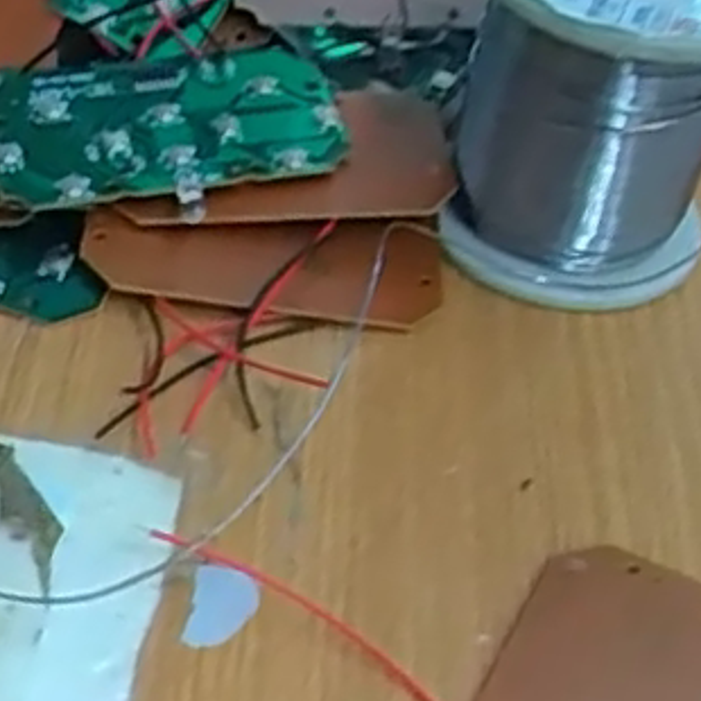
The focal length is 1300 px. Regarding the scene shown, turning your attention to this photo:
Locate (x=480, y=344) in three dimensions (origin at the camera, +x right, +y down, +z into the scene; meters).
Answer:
(0.027, -0.001, 0.273)

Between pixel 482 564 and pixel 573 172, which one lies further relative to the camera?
pixel 573 172

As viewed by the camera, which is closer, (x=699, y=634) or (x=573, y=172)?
(x=699, y=634)

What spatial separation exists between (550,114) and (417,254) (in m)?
0.04

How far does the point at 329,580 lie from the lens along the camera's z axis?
223mm

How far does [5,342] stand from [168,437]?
0.04 metres

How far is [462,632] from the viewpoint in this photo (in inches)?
8.61

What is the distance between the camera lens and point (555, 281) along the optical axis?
0.28m

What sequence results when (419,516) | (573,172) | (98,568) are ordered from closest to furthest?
1. (98,568)
2. (419,516)
3. (573,172)

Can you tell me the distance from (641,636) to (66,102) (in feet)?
0.52

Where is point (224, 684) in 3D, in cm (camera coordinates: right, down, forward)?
(-2.0, 5.4, 20.5)

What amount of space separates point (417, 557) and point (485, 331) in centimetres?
6.3

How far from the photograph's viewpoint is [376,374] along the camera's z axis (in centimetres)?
26.3

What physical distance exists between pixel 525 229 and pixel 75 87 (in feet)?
0.33

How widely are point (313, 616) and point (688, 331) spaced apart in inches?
4.34

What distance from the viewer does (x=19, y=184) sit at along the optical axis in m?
0.26

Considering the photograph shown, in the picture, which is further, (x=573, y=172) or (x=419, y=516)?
(x=573, y=172)

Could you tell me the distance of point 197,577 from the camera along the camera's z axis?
0.22m

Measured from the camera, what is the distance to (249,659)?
20.9 centimetres

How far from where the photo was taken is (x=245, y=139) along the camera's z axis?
279 mm

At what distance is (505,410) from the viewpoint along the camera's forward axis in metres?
0.26

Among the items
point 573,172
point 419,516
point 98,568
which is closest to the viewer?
point 98,568

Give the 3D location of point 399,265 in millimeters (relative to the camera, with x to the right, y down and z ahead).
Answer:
(10, -18, 277)
